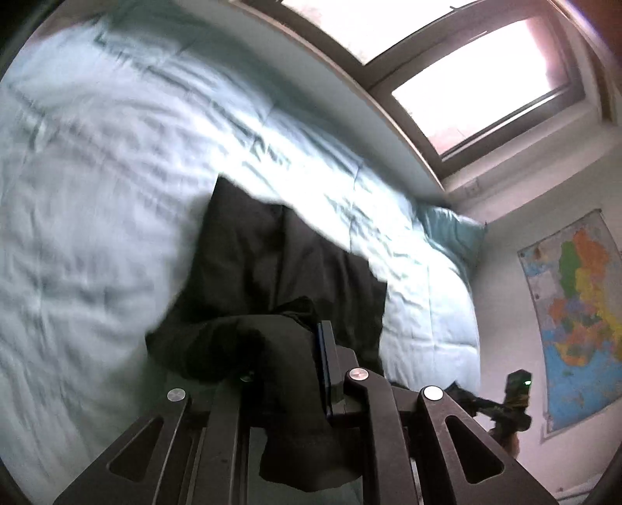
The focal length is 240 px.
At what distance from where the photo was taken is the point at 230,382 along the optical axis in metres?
0.07

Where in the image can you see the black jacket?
(279, 263)

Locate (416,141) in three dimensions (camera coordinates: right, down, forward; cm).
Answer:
(48.3, -53.1, 87.8)

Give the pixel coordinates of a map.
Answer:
(576,318)

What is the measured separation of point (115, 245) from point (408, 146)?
3.095 feet

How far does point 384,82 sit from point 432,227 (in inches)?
25.68

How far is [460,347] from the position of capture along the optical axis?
67.2 centimetres

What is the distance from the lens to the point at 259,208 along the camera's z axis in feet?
1.32

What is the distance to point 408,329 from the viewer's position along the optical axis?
633mm

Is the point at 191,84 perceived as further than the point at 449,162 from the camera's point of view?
No

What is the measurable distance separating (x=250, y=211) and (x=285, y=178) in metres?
0.17

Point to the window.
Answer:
(478, 89)

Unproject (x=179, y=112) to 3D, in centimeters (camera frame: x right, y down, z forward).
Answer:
(-25.7, -30.0, 35.7)

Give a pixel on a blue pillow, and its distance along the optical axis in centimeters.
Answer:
(454, 233), 90.9 centimeters

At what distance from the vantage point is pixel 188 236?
0.32 m

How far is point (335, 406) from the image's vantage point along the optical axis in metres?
0.07

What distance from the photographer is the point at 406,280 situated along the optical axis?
72.3cm

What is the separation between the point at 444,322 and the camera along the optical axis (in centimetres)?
70.0

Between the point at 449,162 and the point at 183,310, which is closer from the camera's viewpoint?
the point at 183,310

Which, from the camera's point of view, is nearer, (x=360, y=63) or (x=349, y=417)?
(x=349, y=417)

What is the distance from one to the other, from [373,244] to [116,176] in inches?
25.48
